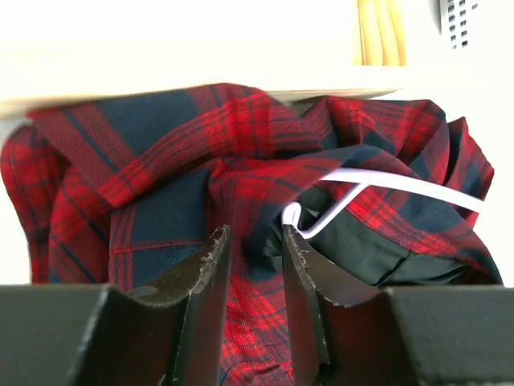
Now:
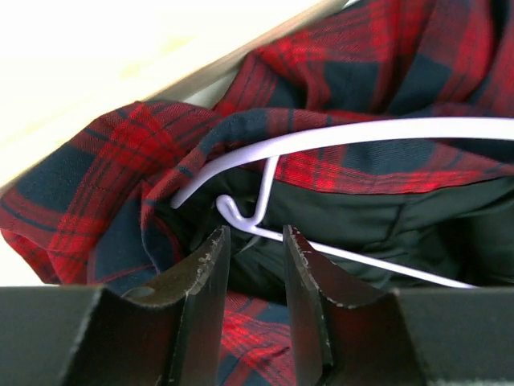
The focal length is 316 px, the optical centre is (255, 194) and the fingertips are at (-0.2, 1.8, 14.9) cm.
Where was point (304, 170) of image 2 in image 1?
[368, 205]
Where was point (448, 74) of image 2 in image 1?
[429, 175]
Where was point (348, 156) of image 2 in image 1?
[405, 205]
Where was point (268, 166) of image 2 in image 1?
[352, 191]
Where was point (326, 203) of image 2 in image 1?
[365, 238]
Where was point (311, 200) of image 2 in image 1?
[357, 231]
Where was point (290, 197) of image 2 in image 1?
[343, 223]
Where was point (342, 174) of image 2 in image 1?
[393, 218]
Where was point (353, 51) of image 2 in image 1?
[386, 132]
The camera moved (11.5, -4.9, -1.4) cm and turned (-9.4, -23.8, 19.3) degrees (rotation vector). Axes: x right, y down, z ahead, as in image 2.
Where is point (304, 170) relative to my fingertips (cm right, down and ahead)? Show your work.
Match in image 1: (368, 205)
Lens distortion: small
With the camera's turn undone = (368, 205) rotated by (9.4, 23.8, -19.3) degrees = (542, 71)
Parallax in x = 542 - 304 = 238 px
Pixels from centre = 542 - 255 = 287 px
Depth = (focal length * move right - pixels from centre * move ahead) / parallax = (316 * 11.5 - 287 * (-1.4)) / 238 = (3634 - (-401.8)) / 238 = 4035.8 / 238 = 17.0 cm
Right of the camera = (x - centre x) * depth / focal length = (304 - 255) * 17.0 / 316 = 2.6 cm
Down from the camera = (y - centre y) * depth / focal length = (170 - 194) * 17.0 / 316 = -1.3 cm
From the fingertips = (right, down, depth) - fingertips = (2.6, -1.3, 17.0) - (-0.2, 1.8, 14.9) = (2.8, -3.1, 2.1) cm
Between the fingers? no
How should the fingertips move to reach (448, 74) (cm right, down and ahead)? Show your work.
Match in image 1: (429, 175)
Lens distortion: small
With the camera's turn undone = (429, 175) rotated by (9.4, 23.8, -19.3) degrees = (644, -14)
Parallax in x = 644 - 448 = 196 px
Pixels from centre = 644 - 255 = 389 px
Depth = (focal length * move right - pixels from centre * move ahead) / parallax = (316 * 11.5 - 389 * (-1.4)) / 196 = (3634 - (-544.6)) / 196 = 4178.6 / 196 = 21.3 cm
Right of the camera ~ 13.2 cm
Down from the camera ~ -8.2 cm
From the fingertips = (right, down, depth) - fingertips = (13.2, -8.2, 21.3) - (-0.2, 1.8, 14.9) = (13.4, -10.0, 6.4) cm
Between the fingers? no
